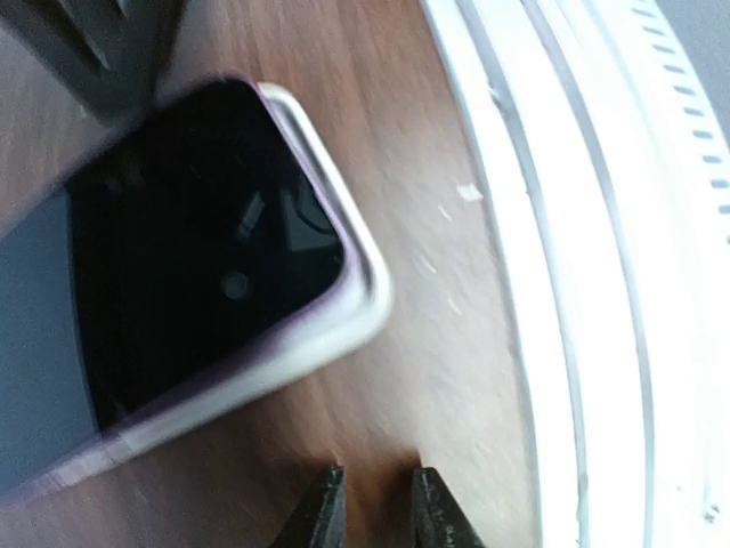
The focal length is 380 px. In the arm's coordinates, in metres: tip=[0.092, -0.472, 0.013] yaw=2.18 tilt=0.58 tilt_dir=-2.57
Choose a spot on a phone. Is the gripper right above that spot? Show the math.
Phone: at (201, 267)
Going straight down, the gripper lands at: (379, 482)
Offset right in the picture ≈ -0.048 m
Offset up in the picture ≈ 0.058 m
Picture right, in the arm's axes = (cos(yaw), sin(yaw)) = (cos(2.18), sin(2.18)) = (-0.572, 0.820)
Picture up, in the arm's axes = (-sin(yaw), cos(yaw)) = (-0.820, -0.572)
Move = offset right · picture right + offset up · picture up = -0.048 · (-0.572, 0.820) + 0.058 · (-0.820, -0.572) = (-0.020, -0.073) m
Goal = tip + move = (0.092, -0.472) + (-0.020, -0.073) = (0.072, -0.545) m
Distance to move = √((-0.020)² + (-0.073)²) = 0.076 m
Lined up (within 0.02 m)? 0.076 ≥ 0.02, so no
